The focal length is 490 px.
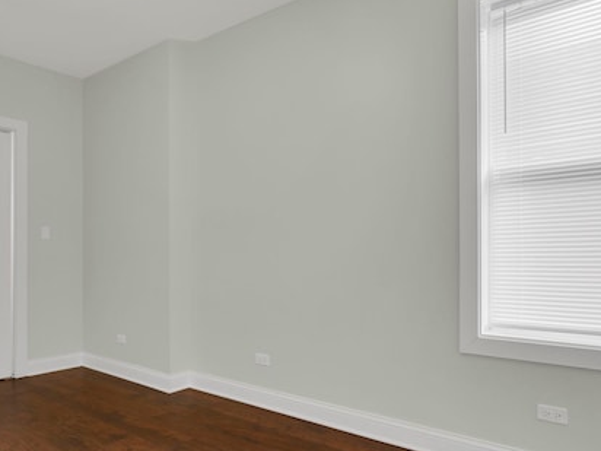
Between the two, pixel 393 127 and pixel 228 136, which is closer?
pixel 393 127

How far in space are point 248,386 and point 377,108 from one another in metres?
2.19

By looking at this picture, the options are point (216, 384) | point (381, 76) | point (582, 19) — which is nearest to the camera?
point (582, 19)

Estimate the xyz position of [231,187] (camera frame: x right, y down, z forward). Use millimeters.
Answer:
(-560, -300, 3914)

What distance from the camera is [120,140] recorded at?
14.8ft

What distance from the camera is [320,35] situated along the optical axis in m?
3.45

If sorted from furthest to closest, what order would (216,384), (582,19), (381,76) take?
(216,384), (381,76), (582,19)

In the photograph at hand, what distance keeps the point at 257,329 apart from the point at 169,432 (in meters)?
0.99

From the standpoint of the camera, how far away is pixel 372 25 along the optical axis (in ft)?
10.6

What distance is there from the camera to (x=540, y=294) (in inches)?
107

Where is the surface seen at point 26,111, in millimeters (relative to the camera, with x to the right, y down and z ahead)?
(-2561, -1068, 4419)

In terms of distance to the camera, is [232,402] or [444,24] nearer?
[444,24]

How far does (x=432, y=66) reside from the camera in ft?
9.81

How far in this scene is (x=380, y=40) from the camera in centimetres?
318

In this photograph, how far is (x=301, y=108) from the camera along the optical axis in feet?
11.5

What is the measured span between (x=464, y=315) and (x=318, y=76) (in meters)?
1.80

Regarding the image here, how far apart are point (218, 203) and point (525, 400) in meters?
2.51

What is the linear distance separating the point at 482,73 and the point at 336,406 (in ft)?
7.14

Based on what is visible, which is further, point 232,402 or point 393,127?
point 232,402

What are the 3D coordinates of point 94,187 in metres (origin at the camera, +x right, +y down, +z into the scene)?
(-2.05, -0.38, 4.73)

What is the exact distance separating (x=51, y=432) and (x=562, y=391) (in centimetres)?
293

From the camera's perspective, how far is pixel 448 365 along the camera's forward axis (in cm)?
286

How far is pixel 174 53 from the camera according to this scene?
13.6ft
